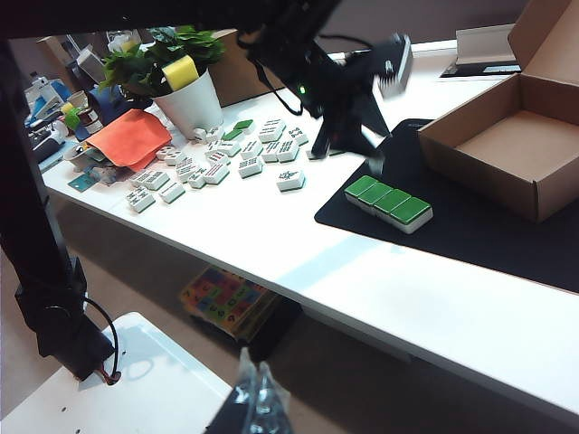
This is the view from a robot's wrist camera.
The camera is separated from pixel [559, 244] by 0.439 meters.
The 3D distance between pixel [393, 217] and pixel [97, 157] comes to 0.876 meters.
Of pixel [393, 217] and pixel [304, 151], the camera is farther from pixel [304, 151].
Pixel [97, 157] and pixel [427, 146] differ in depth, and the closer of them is pixel [427, 146].
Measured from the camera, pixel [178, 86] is 1.002 meters away.
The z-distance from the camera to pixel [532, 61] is 0.609 meters.
